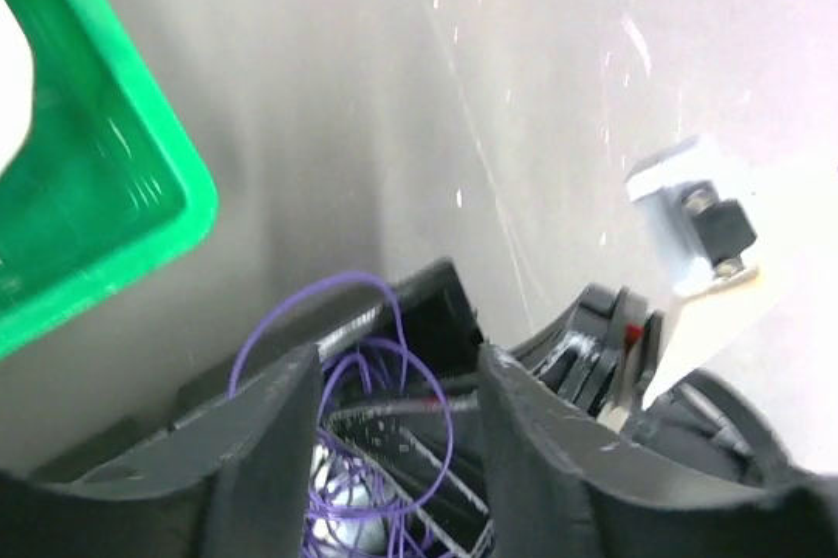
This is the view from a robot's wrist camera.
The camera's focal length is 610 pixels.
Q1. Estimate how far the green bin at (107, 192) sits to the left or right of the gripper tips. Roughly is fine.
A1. left: 12 cm

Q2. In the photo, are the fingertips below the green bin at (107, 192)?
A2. yes

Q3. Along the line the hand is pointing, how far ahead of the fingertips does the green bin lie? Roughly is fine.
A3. around 11 cm

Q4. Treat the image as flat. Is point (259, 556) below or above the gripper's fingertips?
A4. below

